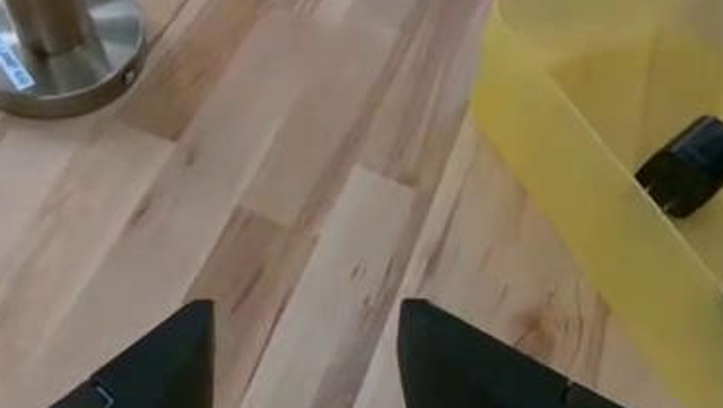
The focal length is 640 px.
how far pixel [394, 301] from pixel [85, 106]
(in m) 0.189
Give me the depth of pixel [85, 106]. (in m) 0.320
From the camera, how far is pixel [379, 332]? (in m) 0.300
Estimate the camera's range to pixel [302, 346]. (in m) 0.292
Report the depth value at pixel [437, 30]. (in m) 0.402
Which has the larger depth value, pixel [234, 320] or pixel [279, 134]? pixel [279, 134]
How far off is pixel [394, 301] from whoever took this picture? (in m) 0.309
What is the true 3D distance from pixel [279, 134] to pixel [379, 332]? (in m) 0.120
